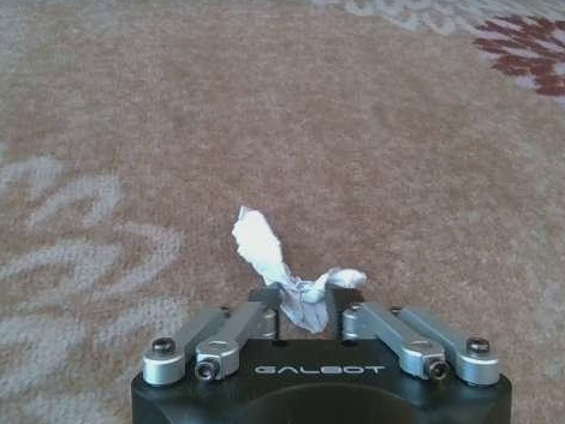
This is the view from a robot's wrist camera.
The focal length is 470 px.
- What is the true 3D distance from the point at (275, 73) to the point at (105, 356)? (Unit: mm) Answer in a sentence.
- A straight line from the point at (275, 73) to the point at (105, 356) would be 263 millimeters long.
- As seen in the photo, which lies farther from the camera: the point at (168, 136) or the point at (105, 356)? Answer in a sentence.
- Looking at the point at (168, 136) and the point at (105, 356), the one further back is the point at (168, 136).
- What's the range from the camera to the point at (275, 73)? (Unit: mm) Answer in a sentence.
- The distance from the camera to the point at (275, 73) comes out to 386 millimeters.
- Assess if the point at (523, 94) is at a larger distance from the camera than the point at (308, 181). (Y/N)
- Y.
